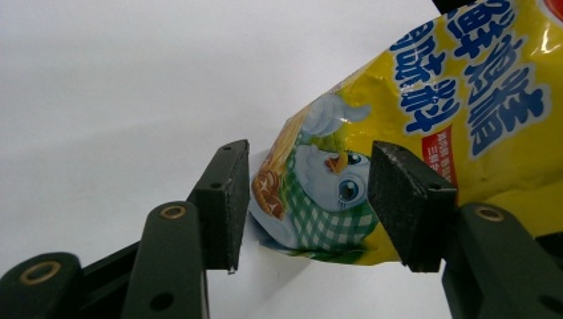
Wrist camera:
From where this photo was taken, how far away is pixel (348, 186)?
10.9 centimeters
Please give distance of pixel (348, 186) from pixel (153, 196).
10.9 centimeters
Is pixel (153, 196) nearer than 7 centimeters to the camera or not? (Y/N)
N
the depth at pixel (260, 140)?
21.4 centimeters
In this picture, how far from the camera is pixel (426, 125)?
11.0 centimeters
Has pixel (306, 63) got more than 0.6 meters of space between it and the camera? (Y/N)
N
